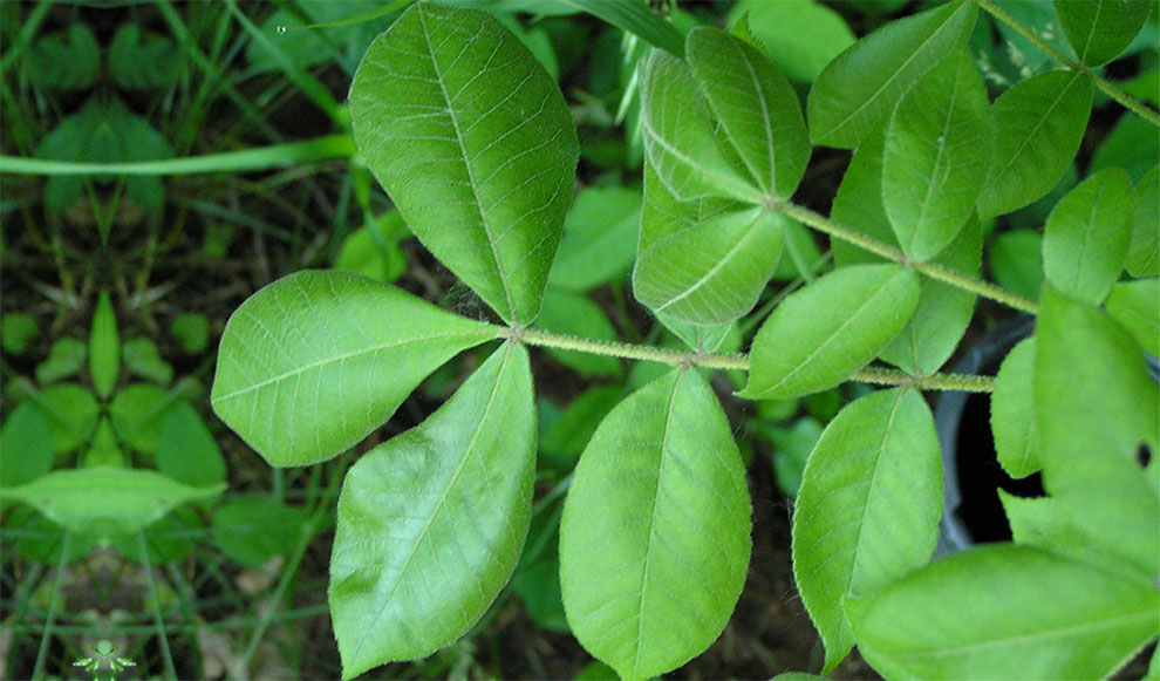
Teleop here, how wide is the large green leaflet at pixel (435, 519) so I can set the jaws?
36 mm
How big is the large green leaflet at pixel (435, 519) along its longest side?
70 mm
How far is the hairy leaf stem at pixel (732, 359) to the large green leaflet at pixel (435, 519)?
64 mm
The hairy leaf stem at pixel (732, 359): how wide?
3 mm
